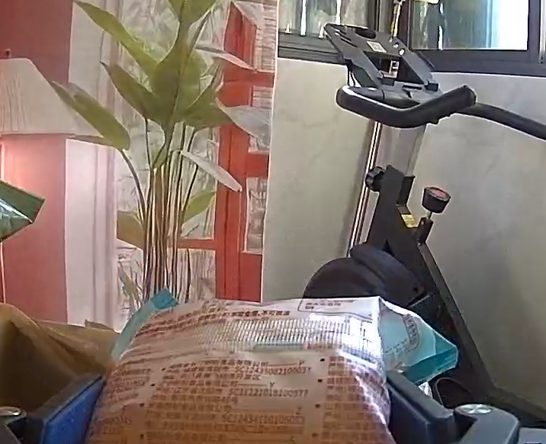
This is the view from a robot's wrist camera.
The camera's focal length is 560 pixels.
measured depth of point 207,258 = 41.4 in
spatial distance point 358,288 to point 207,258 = 14.5 in
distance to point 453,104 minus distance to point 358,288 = -18.4 in
